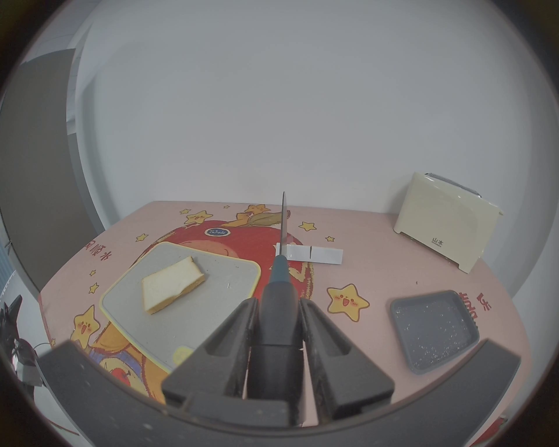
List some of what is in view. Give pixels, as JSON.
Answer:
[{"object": "grey plate", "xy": [434, 330]}, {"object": "toaster", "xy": [445, 221]}]

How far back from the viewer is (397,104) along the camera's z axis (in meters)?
0.253
